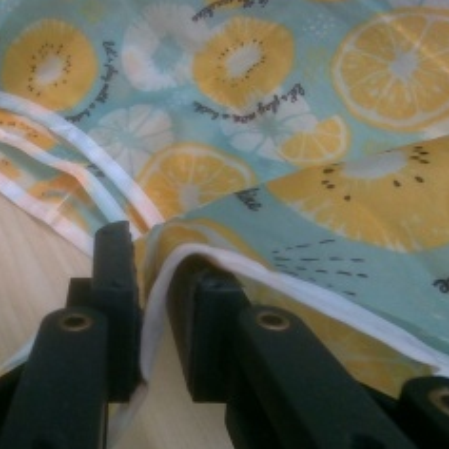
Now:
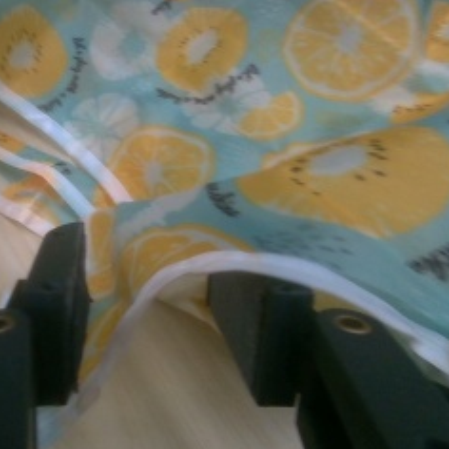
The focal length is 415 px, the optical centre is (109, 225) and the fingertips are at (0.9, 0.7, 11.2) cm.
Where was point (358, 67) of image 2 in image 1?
[412, 96]
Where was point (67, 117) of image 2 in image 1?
[95, 124]
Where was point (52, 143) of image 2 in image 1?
[78, 150]
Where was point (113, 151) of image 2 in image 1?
[143, 165]
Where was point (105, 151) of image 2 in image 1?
[134, 164]
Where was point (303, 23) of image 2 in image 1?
[355, 44]
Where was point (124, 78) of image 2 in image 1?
[158, 89]
